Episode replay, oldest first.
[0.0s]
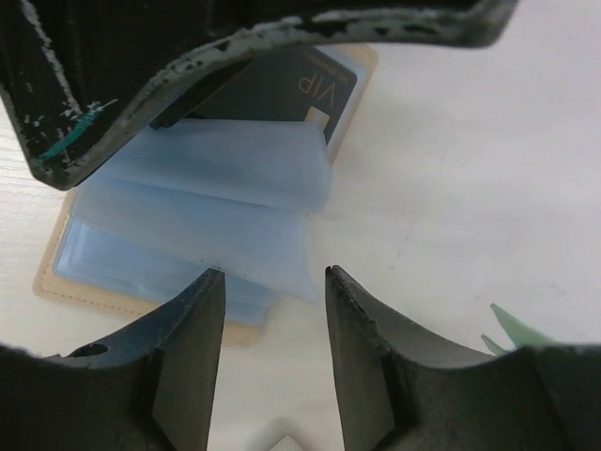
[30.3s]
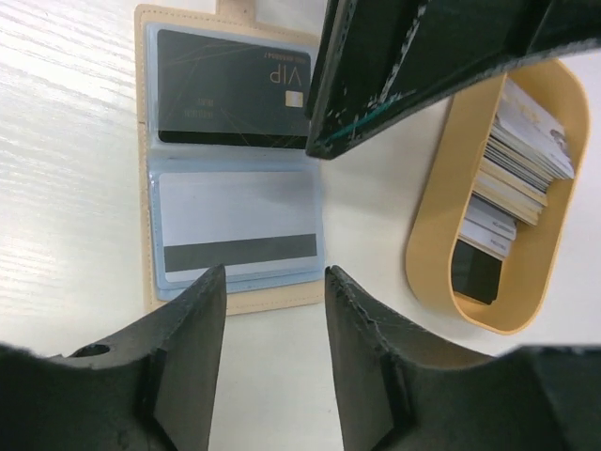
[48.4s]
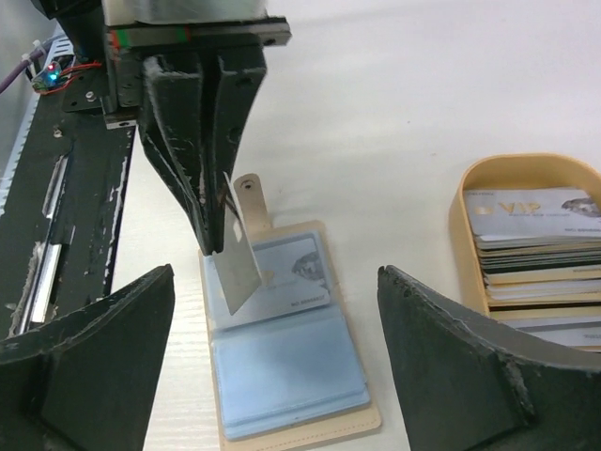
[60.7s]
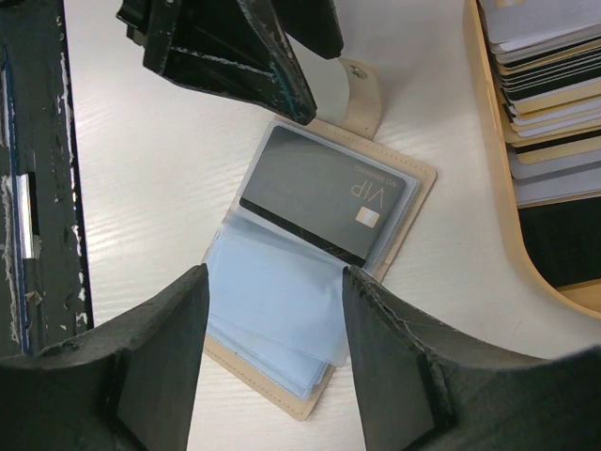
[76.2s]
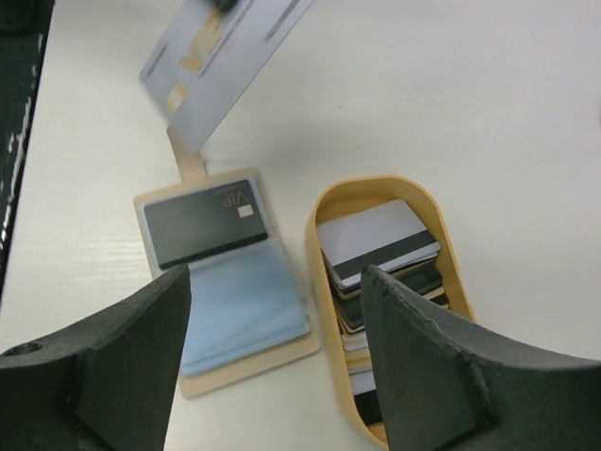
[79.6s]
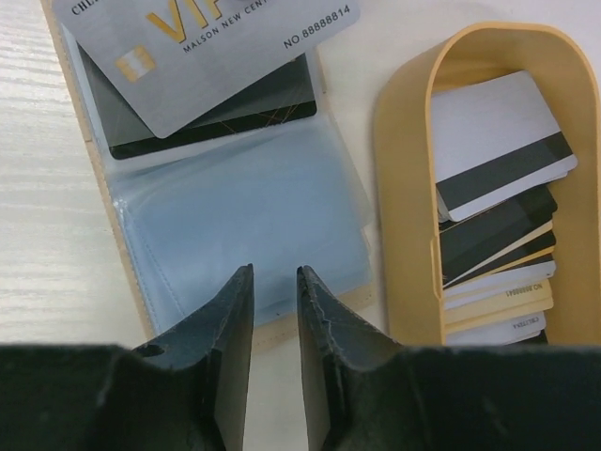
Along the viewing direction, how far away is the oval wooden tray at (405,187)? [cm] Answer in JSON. {"result_cm": 17.2}
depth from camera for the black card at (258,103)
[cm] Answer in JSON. {"result_cm": 16.4}
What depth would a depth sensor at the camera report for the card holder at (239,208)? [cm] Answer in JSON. {"result_cm": 16.3}
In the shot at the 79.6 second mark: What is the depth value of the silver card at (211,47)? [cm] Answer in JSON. {"result_cm": 13.6}
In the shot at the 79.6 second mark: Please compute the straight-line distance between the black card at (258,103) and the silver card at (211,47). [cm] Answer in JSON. {"result_cm": 3.3}
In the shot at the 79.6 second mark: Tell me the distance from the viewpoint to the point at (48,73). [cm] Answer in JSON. {"result_cm": 14.2}
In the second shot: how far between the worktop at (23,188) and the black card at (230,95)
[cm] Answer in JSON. {"result_cm": 10.8}
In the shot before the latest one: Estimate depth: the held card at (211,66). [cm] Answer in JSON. {"result_cm": 16.6}
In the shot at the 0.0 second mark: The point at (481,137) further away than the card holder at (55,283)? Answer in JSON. {"result": true}
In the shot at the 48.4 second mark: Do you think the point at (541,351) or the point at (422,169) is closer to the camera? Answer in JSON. {"result": "point at (541,351)"}
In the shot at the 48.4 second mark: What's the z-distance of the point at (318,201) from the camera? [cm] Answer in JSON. {"result_cm": 34.7}
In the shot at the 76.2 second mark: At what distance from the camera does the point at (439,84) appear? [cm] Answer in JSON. {"result_cm": 41.4}
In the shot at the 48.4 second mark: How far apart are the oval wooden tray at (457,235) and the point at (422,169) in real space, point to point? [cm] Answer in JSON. {"result_cm": 7.7}
